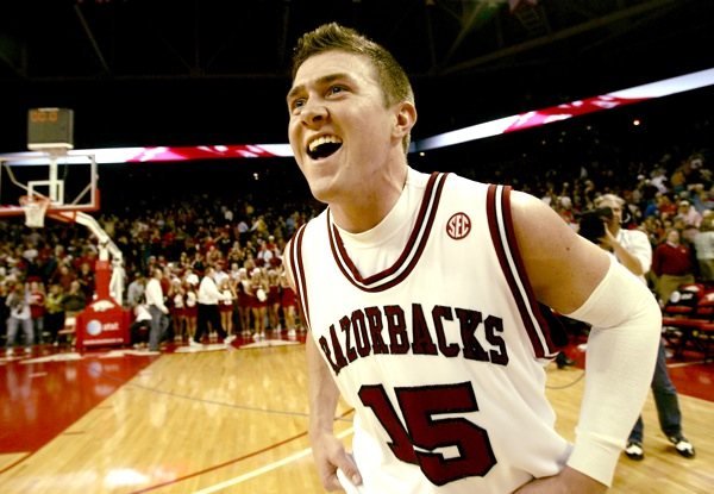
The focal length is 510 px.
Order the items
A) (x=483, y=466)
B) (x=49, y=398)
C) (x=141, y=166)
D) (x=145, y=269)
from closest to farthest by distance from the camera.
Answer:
(x=483, y=466)
(x=49, y=398)
(x=145, y=269)
(x=141, y=166)

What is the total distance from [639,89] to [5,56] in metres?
15.9

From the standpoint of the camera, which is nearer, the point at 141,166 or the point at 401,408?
the point at 401,408

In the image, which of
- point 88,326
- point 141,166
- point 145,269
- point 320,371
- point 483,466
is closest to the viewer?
point 483,466

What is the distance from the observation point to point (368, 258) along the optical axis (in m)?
1.24

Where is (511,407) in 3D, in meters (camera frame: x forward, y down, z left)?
(1.07, 0.34, -0.32)

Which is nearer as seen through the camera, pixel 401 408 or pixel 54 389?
pixel 401 408

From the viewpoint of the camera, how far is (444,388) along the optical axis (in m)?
1.08

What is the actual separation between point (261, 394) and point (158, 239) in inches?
468

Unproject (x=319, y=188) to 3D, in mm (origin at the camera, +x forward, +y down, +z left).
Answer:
(1135, -129, 83)

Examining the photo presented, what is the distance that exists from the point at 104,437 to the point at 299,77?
4447 millimetres

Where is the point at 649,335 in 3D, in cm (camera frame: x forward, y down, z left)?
(101, 17, -57)

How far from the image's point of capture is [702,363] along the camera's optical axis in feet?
21.2

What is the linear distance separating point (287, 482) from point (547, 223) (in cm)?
298

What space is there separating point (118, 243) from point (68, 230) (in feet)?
5.85

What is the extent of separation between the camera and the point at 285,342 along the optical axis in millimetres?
10703

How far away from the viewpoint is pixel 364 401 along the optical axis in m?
1.26

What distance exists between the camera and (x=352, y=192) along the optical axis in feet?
3.75

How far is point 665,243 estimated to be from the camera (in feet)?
25.8

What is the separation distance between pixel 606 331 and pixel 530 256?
0.22m

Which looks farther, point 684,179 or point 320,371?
point 684,179

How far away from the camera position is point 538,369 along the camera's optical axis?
1.13 metres

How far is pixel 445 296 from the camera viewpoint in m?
1.09
